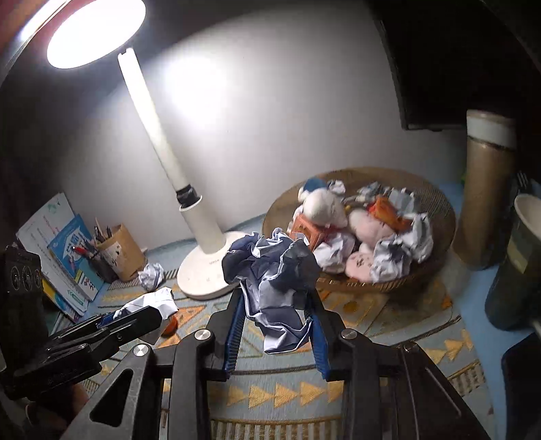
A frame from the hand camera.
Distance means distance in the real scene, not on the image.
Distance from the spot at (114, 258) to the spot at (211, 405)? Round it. 16 inches
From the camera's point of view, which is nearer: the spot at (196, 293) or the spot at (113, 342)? the spot at (113, 342)
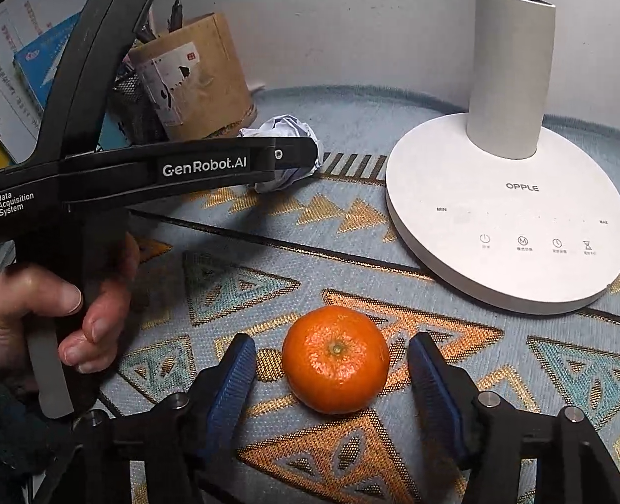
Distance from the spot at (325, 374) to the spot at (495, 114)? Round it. 6 inches
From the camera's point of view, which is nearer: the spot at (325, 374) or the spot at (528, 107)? the spot at (325, 374)
